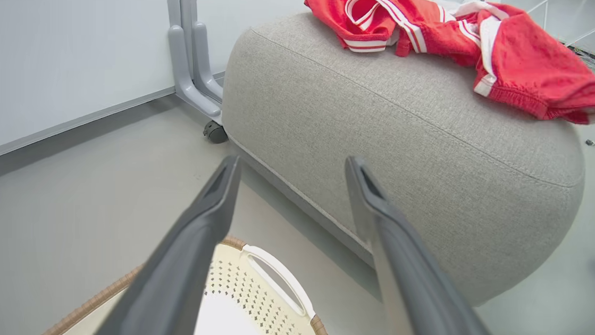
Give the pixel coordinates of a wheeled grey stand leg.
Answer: (195,56)
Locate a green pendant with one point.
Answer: I can't see the green pendant here.
